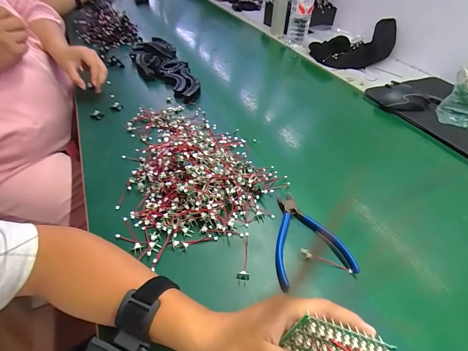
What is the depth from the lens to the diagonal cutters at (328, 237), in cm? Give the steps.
Opposite edges: (287, 193), (287, 291)
Actual size across the view ≈ 13.6 cm
Size in the image = 291 - 193 = 98 px
Focal length ≈ 270 px
Depth = focal length × actual size / size in the image = 270 × 13.6 / 98 = 37.5 cm
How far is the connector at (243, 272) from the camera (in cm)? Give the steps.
Opposite edges: (245, 232), (245, 280)
Actual size across the view ≈ 6.3 cm
Size in the image = 280 - 232 = 48 px
Depth = focal length × actual size / size in the image = 270 × 6.3 / 48 = 35.4 cm
